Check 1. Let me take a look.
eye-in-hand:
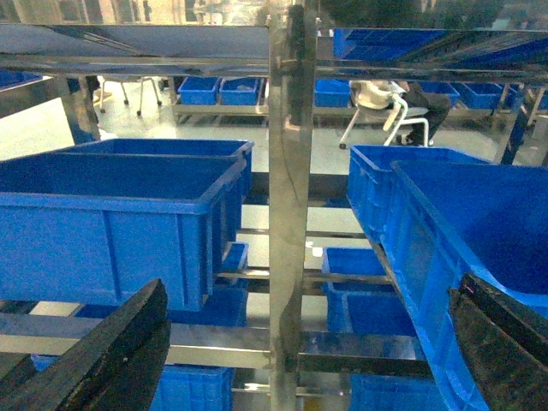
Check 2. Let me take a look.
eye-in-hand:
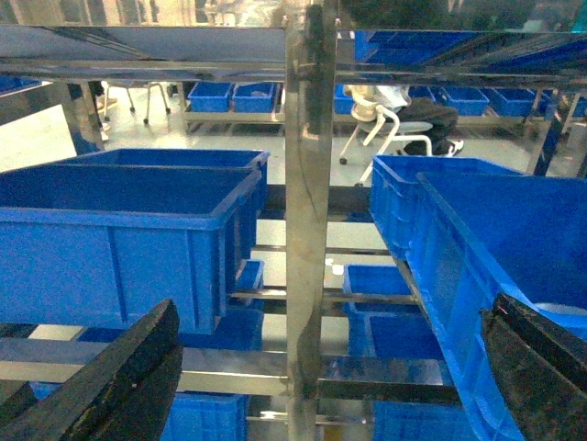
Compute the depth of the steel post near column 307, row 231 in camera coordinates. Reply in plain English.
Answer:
Looking through the camera, the steel post near column 307, row 231 is about 341 mm away.
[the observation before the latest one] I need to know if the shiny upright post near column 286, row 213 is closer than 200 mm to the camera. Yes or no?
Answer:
No
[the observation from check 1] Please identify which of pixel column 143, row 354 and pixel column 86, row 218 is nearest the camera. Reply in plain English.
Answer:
In the depth comparison of pixel column 143, row 354 and pixel column 86, row 218, the closer one is pixel column 143, row 354.
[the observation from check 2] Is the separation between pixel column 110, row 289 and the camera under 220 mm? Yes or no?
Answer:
No
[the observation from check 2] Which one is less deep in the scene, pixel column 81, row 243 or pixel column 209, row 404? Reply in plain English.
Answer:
The nearer to the camera, of pixel column 81, row 243 and pixel column 209, row 404, is pixel column 81, row 243.
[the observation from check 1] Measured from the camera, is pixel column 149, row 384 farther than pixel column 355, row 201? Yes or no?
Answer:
No
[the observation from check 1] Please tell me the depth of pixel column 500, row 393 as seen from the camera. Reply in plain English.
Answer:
Along the camera's viewing axis, pixel column 500, row 393 is 78 mm out.
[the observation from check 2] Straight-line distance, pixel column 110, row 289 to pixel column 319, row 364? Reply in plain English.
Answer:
Straight-line distance, pixel column 110, row 289 to pixel column 319, row 364: 294 mm.
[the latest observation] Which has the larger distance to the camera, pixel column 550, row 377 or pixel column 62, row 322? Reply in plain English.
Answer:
For pixel column 550, row 377 versus pixel column 62, row 322, the deeper object is pixel column 62, row 322.
